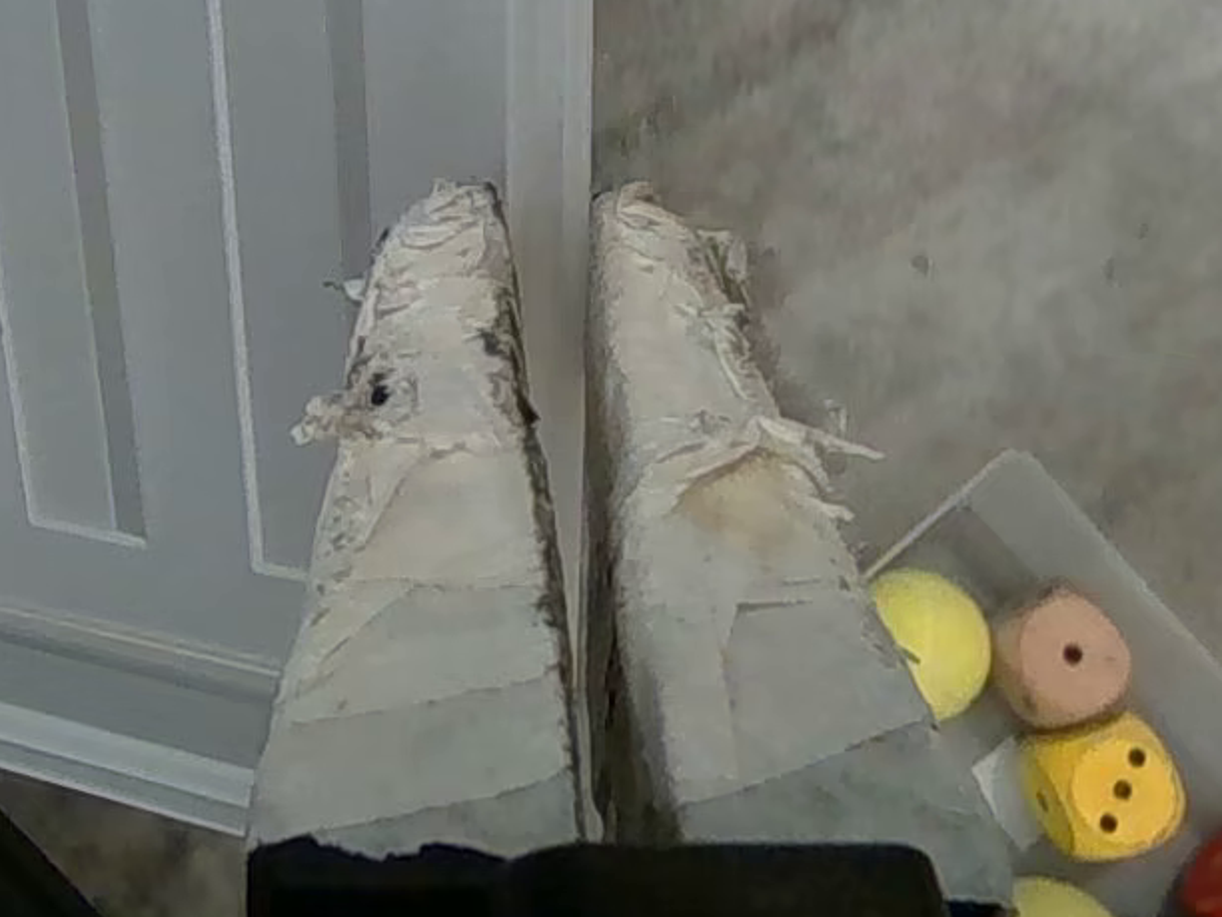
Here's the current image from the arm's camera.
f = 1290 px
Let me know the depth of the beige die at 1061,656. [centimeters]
52.9 cm
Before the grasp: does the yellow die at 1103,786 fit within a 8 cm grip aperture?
Yes
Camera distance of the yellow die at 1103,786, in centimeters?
51.7 cm
